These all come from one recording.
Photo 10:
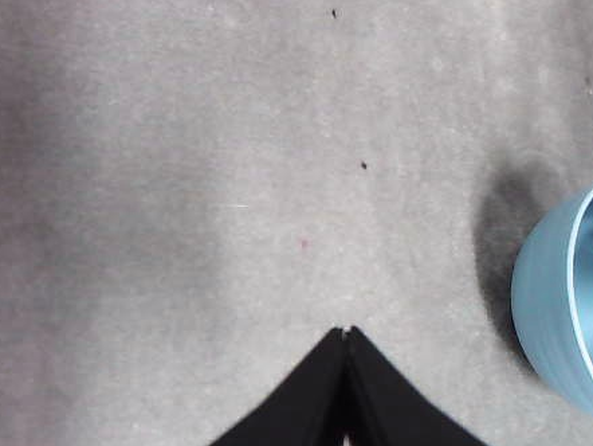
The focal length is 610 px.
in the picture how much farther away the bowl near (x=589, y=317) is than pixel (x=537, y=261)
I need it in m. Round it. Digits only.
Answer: 0.06
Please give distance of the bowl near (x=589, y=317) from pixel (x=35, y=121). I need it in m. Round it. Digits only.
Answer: 0.28
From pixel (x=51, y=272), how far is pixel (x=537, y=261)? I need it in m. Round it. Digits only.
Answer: 0.20
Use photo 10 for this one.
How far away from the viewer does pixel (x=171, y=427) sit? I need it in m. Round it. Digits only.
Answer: 0.21
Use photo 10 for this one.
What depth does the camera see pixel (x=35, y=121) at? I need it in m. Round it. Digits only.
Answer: 0.21
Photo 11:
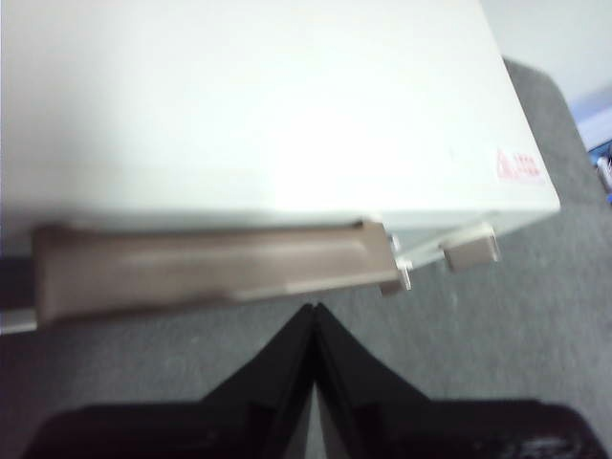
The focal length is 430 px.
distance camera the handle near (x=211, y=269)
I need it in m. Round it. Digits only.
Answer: 0.14
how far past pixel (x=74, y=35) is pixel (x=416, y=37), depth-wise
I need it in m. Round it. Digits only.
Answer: 0.10
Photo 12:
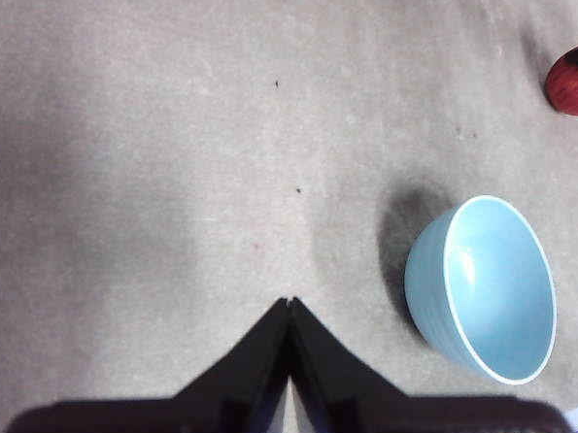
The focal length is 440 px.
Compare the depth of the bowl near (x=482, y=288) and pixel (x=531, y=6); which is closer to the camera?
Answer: bowl near (x=482, y=288)
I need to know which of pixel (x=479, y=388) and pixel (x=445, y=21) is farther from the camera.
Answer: pixel (x=445, y=21)
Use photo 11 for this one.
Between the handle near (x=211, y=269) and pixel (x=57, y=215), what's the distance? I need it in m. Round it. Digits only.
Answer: 0.05
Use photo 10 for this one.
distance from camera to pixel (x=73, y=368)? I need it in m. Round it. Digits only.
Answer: 0.20
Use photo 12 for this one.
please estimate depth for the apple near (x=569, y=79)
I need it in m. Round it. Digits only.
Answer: 0.48
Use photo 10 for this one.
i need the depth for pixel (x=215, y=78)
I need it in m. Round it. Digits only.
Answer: 0.24
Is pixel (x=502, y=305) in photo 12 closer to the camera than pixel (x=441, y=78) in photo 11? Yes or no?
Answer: No.
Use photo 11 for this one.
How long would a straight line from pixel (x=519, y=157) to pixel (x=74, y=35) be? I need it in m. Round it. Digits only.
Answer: 0.23
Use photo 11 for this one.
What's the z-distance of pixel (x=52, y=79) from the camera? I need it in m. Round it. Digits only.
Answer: 0.12
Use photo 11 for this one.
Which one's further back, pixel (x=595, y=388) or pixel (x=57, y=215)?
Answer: pixel (x=595, y=388)
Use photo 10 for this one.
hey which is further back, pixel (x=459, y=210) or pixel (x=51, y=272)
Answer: pixel (x=459, y=210)
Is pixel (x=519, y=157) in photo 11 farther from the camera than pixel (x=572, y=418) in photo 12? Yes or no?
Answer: No.
